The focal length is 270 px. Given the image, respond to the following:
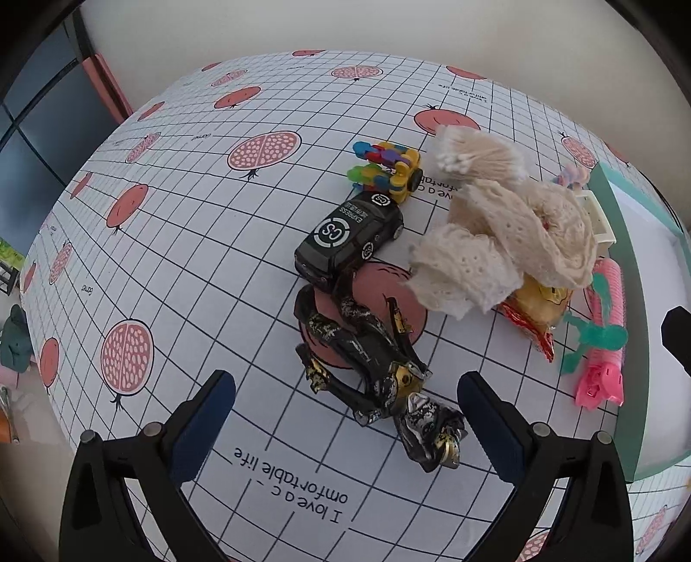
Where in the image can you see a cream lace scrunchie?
[510, 242]

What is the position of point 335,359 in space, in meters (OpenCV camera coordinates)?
(-0.005, 0.033, 0.138)

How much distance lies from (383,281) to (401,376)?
63 millimetres

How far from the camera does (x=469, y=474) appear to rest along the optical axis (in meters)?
0.107

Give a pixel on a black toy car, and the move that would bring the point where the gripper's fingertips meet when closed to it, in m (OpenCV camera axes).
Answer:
(350, 236), offset (0.003, -0.066, 0.003)

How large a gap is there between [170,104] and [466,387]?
621 millimetres

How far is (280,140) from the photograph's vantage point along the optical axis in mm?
217

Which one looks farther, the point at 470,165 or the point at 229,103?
the point at 229,103

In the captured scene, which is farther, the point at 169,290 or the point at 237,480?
the point at 169,290

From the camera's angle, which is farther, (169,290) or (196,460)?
(169,290)

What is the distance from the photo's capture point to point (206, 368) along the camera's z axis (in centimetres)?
14.1

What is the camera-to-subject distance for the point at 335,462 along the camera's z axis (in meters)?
0.117

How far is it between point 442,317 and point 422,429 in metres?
0.066

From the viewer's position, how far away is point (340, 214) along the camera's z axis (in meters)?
0.138

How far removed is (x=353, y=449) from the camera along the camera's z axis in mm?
120

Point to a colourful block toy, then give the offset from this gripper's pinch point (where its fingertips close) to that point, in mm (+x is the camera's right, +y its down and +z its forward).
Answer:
(391, 156), offset (29, -120, 12)

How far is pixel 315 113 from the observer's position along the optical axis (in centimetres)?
23.3

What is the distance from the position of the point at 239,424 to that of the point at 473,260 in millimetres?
143

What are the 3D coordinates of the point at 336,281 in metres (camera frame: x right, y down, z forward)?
(-0.004, -0.008, 0.139)

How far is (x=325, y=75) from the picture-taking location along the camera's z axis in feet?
0.919
